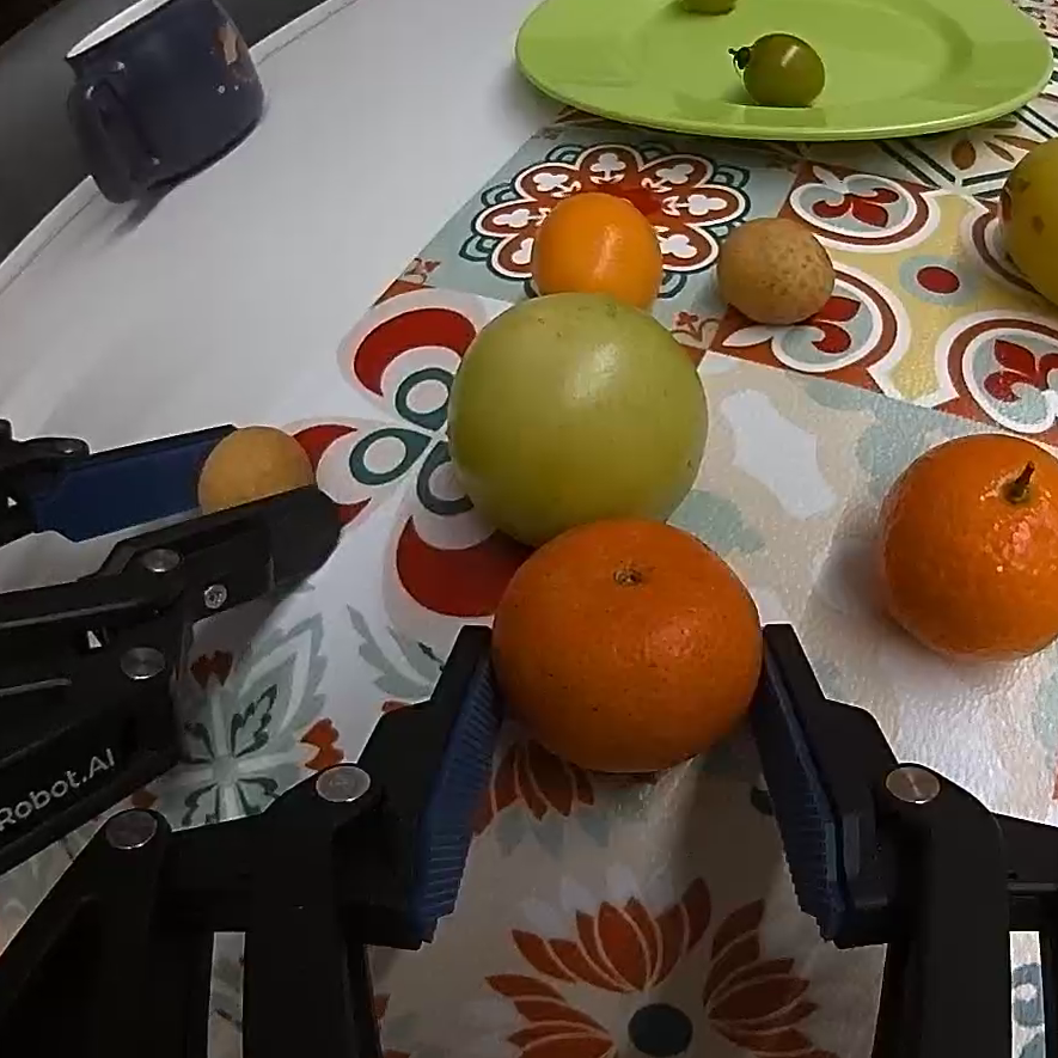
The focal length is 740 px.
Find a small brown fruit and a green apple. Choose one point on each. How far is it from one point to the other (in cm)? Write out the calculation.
Small brown fruit: at (777, 273), depth ≈ 16.1 cm
Green apple: at (578, 408), depth ≈ 12.1 cm
Offset across the image ≈ 5.3 cm
Depth offset = 16.1 − 12.1 = 4.0 cm
Distance = √(offset across the image² + depth offset²) = √(5.3² + 4.0²) = 6.6 cm
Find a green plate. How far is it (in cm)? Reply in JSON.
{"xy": [916, 47], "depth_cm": 25.6}
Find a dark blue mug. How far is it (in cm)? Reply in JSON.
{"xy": [166, 90], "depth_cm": 25.5}
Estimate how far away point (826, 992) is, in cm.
9.1
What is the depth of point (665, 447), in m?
0.125
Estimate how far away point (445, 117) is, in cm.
27.5
